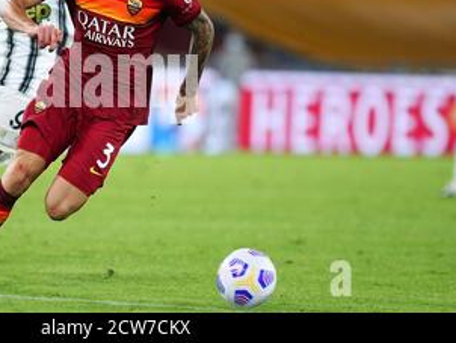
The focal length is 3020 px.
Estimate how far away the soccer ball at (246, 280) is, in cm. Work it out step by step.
Endpoints: (215, 277), (277, 277)
Physical size ≈ 30.5 cm
Size in pixels = 277 - 215 = 62 px
Depth = focal length × physical size / size in pixels = 3020 × 30.5 / 62 = 1485.6 cm
